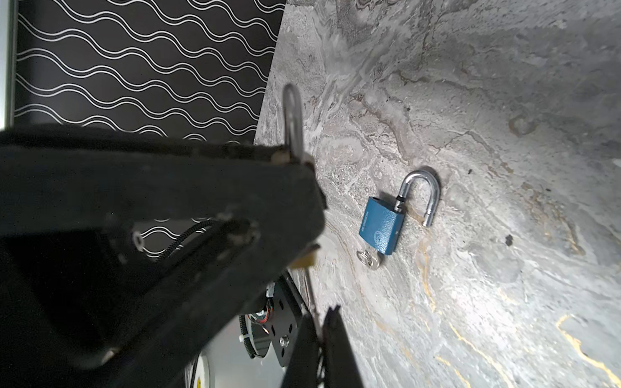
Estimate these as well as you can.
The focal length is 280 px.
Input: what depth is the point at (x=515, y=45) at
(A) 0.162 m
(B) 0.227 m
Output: A
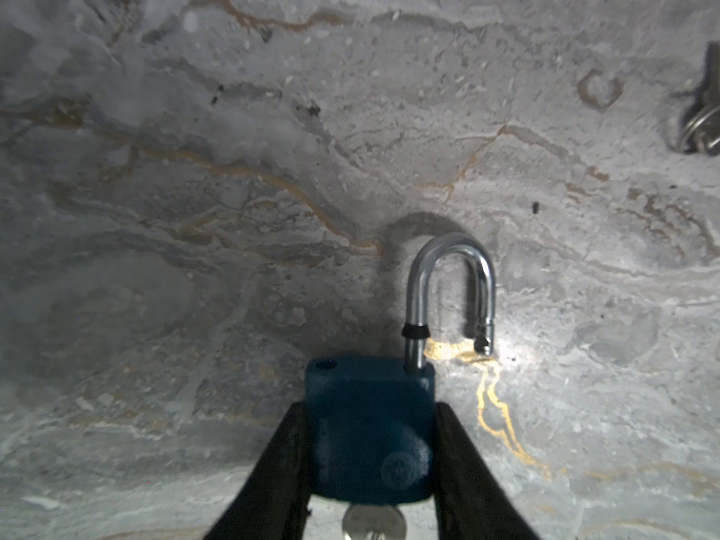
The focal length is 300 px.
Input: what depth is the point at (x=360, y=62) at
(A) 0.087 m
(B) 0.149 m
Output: A
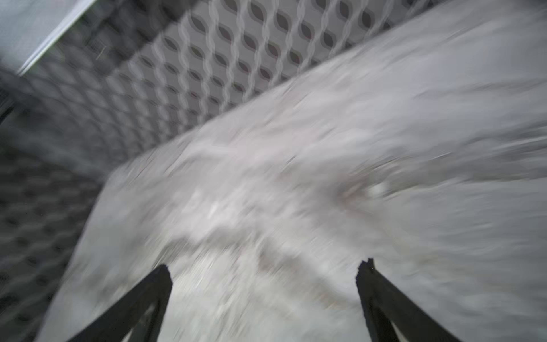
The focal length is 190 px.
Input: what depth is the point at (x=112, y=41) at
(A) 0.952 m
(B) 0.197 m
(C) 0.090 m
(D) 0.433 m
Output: D
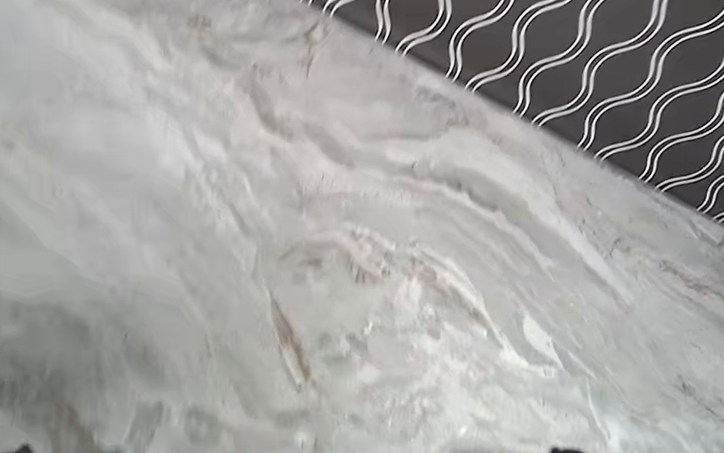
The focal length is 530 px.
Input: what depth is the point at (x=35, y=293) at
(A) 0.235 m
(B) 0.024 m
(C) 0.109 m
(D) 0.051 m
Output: A
